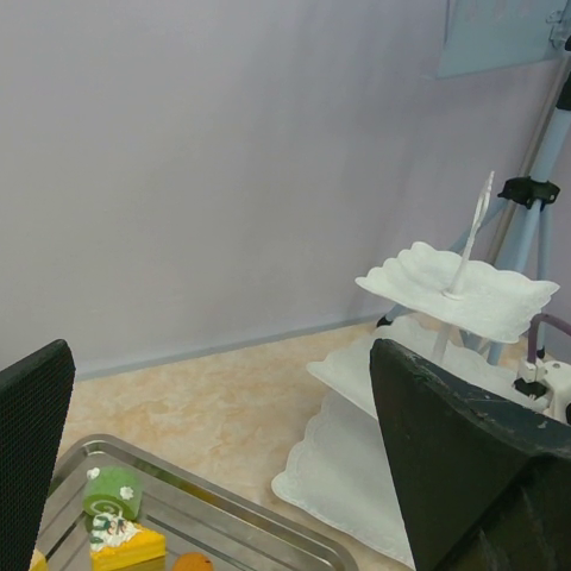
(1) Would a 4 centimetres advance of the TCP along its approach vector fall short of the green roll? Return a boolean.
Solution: true
